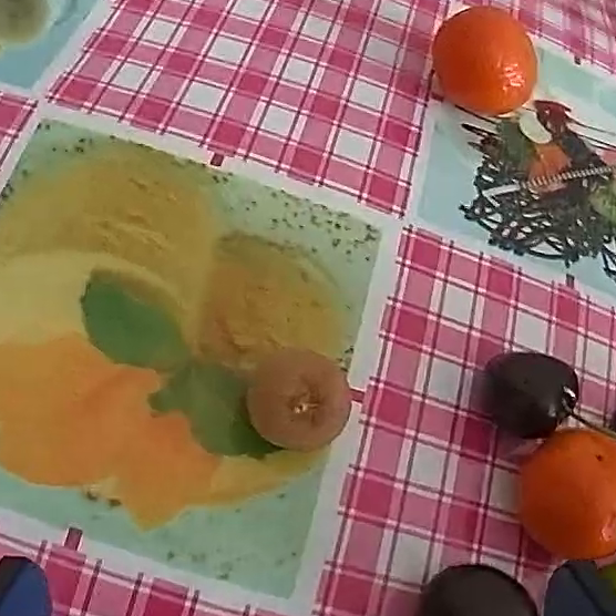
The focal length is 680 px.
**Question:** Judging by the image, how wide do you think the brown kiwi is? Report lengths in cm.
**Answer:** 2.5 cm

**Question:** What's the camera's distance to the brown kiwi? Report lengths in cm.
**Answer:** 15.9 cm

